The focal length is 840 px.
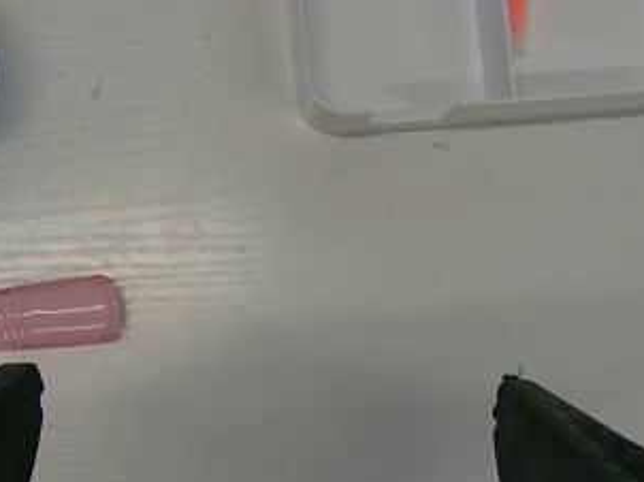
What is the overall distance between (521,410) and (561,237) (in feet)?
0.796

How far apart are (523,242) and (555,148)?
0.140ft

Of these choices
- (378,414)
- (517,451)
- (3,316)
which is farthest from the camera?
(378,414)

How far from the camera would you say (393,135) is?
1.163 ft

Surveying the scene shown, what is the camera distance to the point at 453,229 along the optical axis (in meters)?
0.354

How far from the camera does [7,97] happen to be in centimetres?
33.7

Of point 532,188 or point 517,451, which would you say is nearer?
point 517,451

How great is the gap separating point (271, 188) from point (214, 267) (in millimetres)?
40

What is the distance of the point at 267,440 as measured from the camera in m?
0.337

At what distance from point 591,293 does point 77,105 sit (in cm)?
22.8

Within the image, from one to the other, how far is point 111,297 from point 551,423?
0.796 feet

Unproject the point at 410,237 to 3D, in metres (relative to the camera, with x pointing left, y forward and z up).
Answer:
(-0.037, 0.352, 0.001)

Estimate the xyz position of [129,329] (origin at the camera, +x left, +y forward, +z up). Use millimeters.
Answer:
(78, 334, -36)

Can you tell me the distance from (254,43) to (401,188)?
0.280 ft

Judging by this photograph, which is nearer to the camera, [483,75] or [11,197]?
[11,197]

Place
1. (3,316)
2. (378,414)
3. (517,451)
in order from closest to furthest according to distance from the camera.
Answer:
1. (517,451)
2. (3,316)
3. (378,414)

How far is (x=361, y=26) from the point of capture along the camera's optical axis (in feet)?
1.163

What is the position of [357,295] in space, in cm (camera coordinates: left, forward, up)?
(-1.4, 34.7, -2.3)

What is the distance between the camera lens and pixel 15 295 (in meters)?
0.323

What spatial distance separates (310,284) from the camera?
345 mm

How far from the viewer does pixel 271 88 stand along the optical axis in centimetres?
35.0

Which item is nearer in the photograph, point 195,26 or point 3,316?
point 3,316

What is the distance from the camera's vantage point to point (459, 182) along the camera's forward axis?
1.168 feet
